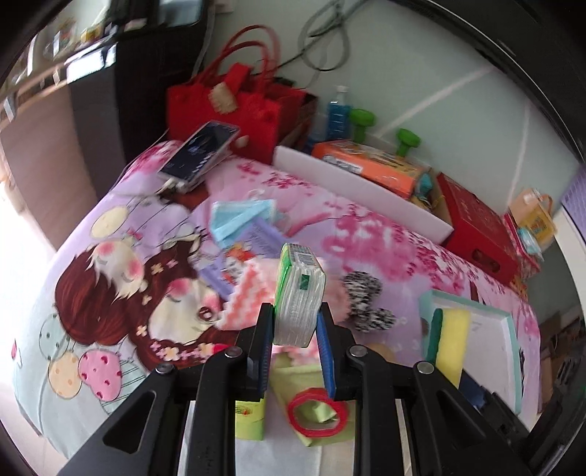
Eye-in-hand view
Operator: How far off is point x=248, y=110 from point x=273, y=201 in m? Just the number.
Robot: 0.252
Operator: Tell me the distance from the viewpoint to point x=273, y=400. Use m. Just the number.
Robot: 0.193
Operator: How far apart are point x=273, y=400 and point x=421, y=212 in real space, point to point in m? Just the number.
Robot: 0.424
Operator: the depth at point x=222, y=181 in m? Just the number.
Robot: 0.362
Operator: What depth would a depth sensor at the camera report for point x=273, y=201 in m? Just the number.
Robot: 0.292
